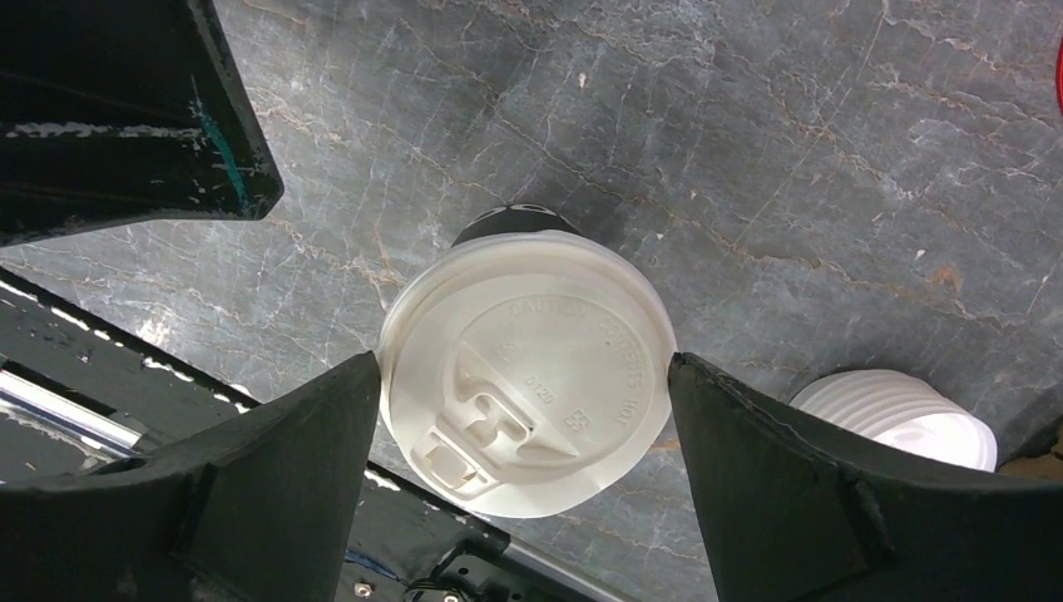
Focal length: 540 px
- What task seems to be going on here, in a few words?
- Handling a lidded cup
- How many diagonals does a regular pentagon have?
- Five diagonals
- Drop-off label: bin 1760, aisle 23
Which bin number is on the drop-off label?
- Bin 1760
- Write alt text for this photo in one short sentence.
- Two black gripper fingers on either side of a white plastic lid, seen from above.
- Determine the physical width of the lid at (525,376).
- 8.5 cm
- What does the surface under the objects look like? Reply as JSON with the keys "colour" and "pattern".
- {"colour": "grey", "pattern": "marble-like veins"}
